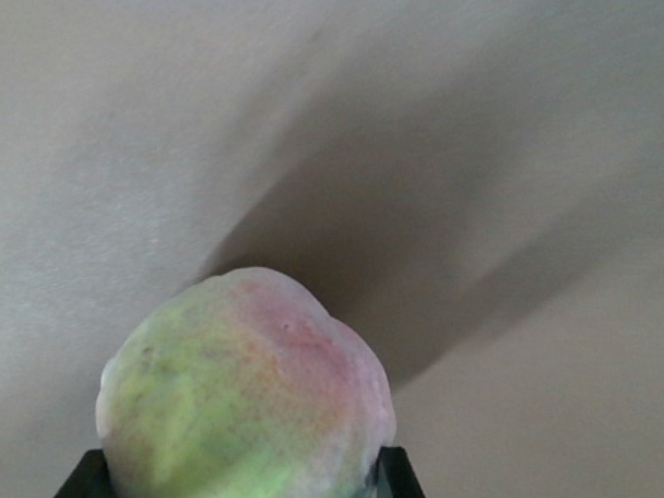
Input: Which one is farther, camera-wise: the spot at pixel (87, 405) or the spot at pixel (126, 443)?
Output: the spot at pixel (87, 405)
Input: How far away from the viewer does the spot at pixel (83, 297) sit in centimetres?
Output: 19.7cm
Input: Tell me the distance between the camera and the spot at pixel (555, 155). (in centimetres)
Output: 16.7cm
